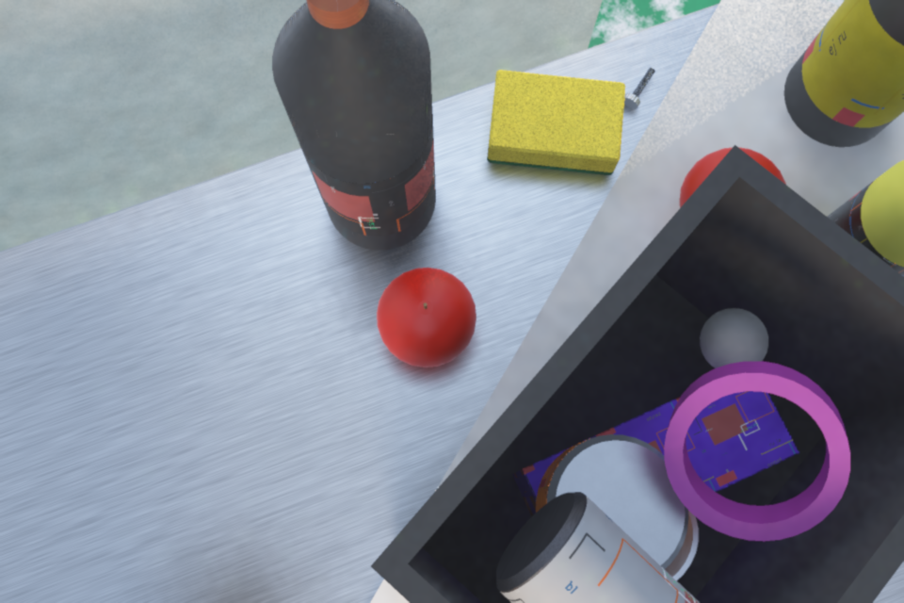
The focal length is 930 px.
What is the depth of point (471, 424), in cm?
70.3
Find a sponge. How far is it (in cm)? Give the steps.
Position in the image: (556, 122)
Edges: (492, 115), (621, 129)
Span in pixels = √((621 - 492)² + (129 - 115)²) = 130 px
Actual span ≈ 10.1 cm
Depth = focal length · actual span / span in pixels = 930 · 10.1 / 130 = 72.3 cm
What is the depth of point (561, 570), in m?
0.449
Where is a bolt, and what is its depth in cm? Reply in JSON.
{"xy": [634, 97], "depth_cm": 74.6}
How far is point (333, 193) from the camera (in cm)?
61.8
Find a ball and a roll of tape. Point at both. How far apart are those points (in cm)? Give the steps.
Ball: pixel (734, 337), depth ≈ 58.6 cm
Roll of tape: pixel (750, 516), depth ≈ 52.0 cm
Gap in the image plane ≈ 9.8 cm
Depth gap = 58.6 - 52.0 = 6.6 cm
Straight-line distance = √(gap in the image plane² + depth gap²) = √(9.8² + 6.6²) = 11.8 cm
